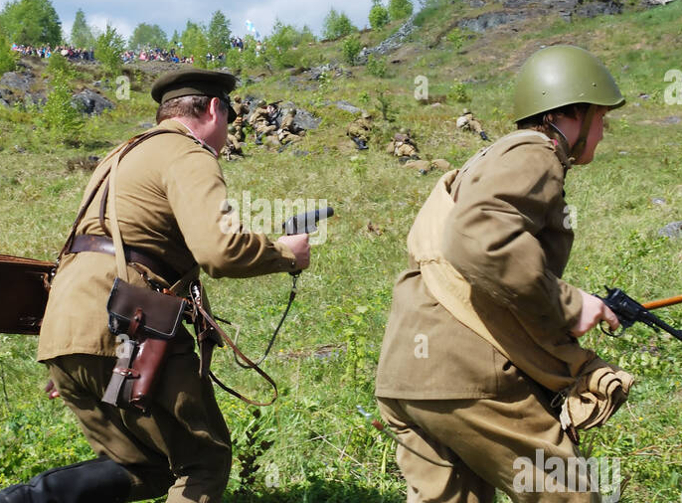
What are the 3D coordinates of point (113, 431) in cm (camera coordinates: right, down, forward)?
(-98, 78, 326)

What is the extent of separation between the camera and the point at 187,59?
7794 cm

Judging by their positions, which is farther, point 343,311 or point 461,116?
point 461,116

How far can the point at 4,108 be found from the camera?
34652 mm

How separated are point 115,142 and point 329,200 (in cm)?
1813

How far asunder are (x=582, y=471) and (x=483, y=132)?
77.6 feet

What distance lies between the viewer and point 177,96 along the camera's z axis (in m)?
3.34

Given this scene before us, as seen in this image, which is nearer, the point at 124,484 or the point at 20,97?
the point at 124,484

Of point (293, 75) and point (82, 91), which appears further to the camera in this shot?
point (293, 75)

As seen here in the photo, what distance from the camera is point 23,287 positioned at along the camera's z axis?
11.4 feet

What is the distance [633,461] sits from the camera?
467cm

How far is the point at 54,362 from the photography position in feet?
10.1

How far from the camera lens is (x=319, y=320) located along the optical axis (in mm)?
8164

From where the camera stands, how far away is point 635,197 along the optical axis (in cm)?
1457

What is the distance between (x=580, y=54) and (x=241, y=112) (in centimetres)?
2601

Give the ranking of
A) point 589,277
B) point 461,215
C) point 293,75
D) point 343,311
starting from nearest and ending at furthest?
1. point 461,215
2. point 343,311
3. point 589,277
4. point 293,75

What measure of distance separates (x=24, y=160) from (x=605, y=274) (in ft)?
74.2

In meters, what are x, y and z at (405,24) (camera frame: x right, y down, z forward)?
(6.40, -23.24, 80.41)

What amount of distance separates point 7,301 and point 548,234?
7.76 ft

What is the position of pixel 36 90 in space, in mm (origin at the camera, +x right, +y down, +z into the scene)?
(-17577, -9265, 43336)

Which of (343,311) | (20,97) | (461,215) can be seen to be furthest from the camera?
(20,97)

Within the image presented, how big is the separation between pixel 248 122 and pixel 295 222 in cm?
2416

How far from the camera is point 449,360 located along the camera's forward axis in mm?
2567
